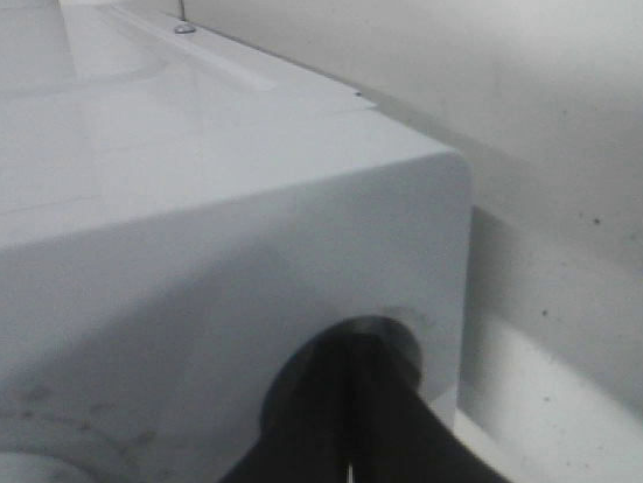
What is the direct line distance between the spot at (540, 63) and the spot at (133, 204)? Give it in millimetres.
79mm
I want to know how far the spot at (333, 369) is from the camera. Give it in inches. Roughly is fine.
4in
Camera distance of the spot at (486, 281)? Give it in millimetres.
134mm
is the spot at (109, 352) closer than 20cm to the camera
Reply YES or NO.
YES
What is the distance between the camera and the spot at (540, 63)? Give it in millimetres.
110mm
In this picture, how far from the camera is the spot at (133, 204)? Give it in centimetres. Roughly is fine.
8cm
